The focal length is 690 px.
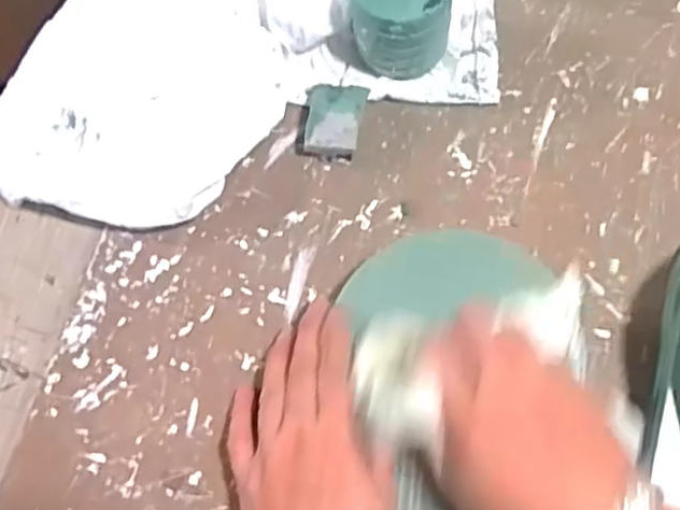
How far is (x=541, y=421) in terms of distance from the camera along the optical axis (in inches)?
11.84

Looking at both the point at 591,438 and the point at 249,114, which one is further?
the point at 249,114

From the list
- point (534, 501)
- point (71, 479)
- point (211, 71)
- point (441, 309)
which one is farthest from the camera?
point (211, 71)

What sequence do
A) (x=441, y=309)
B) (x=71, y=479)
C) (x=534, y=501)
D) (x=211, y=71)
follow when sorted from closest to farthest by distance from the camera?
(x=534, y=501), (x=441, y=309), (x=71, y=479), (x=211, y=71)

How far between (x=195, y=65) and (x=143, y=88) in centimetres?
3.5

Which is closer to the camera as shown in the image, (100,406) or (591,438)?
(591,438)

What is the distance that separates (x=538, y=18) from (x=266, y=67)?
0.198 meters

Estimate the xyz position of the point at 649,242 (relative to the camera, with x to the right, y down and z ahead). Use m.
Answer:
(0.196, -0.008, 0.420)

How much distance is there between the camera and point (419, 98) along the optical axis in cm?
45.5

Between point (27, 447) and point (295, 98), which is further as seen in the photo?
point (295, 98)

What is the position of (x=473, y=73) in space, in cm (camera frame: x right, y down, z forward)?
(9.1, -12.4, 46.0)

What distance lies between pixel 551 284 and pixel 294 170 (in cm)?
18.2

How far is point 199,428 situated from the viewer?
403 millimetres

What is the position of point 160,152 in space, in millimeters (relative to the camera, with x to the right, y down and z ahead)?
(-106, -62, 429)

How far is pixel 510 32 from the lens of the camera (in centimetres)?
47.5

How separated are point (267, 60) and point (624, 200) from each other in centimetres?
24.8

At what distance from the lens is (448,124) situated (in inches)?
17.96

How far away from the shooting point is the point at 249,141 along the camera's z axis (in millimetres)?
439

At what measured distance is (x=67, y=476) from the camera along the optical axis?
401 mm

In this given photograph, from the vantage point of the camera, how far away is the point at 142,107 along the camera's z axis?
1.420 feet

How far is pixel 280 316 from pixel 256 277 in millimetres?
29

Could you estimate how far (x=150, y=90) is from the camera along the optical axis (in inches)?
17.15
